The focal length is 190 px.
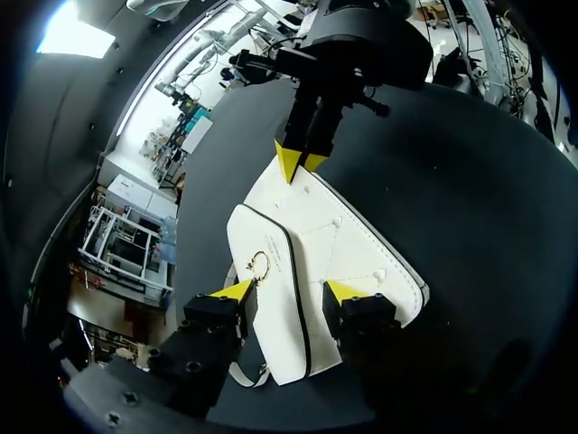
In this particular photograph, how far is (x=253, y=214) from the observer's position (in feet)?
0.63

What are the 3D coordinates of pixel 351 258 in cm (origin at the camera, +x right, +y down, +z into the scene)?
(3.8, 2.6, 11.0)

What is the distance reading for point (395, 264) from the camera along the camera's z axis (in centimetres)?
8.6

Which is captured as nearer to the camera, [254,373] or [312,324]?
[312,324]

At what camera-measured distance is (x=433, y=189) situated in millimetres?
134

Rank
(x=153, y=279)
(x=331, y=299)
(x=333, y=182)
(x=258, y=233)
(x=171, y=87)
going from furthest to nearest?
(x=153, y=279)
(x=171, y=87)
(x=333, y=182)
(x=258, y=233)
(x=331, y=299)

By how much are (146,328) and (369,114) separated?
470.8 centimetres

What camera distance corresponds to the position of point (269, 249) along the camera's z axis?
156 millimetres

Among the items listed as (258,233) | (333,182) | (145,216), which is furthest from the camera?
(145,216)

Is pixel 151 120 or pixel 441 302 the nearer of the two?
pixel 441 302

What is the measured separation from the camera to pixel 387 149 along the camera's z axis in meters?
0.18

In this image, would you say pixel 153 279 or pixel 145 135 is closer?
pixel 153 279

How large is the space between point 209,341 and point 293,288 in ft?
0.24

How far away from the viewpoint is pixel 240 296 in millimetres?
93

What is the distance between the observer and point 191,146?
1327 millimetres

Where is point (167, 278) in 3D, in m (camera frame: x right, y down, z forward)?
(-2.408, 1.248, 3.094)

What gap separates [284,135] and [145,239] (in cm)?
431.2

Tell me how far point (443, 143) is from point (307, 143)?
143 mm

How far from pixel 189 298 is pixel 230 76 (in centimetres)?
554.2

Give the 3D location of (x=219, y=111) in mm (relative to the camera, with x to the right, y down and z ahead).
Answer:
(-575, -860, 1353)

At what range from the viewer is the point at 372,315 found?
0.07m

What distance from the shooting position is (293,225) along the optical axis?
0.510 ft

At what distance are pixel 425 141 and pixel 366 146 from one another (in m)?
0.07
